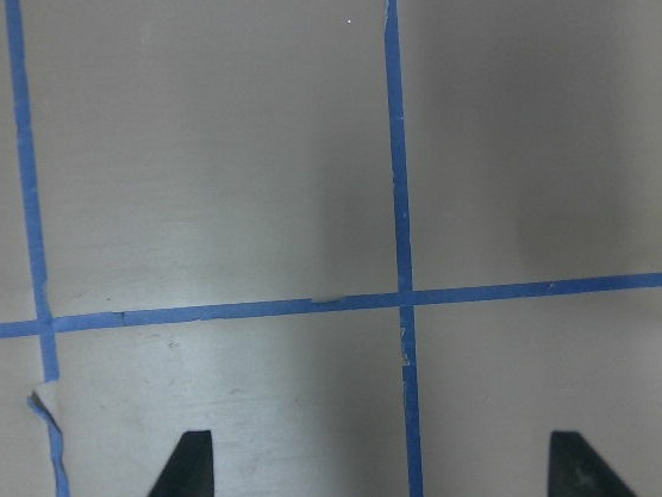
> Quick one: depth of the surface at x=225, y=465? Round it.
Roughly 38 cm from the viewpoint.
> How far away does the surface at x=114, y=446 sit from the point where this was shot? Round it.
About 37 cm from the camera.
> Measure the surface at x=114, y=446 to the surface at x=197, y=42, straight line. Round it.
I get 27 cm.
